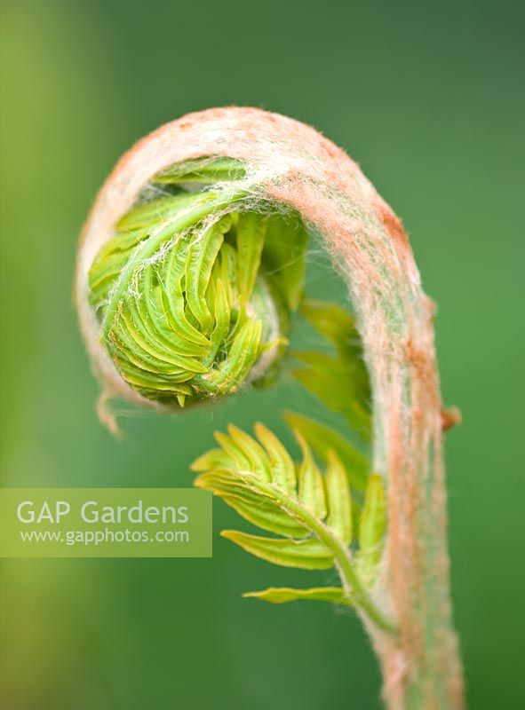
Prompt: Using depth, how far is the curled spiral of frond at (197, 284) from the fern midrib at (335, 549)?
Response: The fern midrib at (335, 549) lies at a distance from the curled spiral of frond at (197, 284) of about 3.3 centimeters.

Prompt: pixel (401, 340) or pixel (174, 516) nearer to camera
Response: Looking at pixel (401, 340) and pixel (174, 516), what sits nearer the lens is pixel (401, 340).

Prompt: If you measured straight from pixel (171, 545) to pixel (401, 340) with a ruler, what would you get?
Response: distance from pixel (171, 545) to pixel (401, 340) is roughly 4.4 centimeters

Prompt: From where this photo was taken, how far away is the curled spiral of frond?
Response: The camera sees the curled spiral of frond at a depth of 13.1 centimeters.

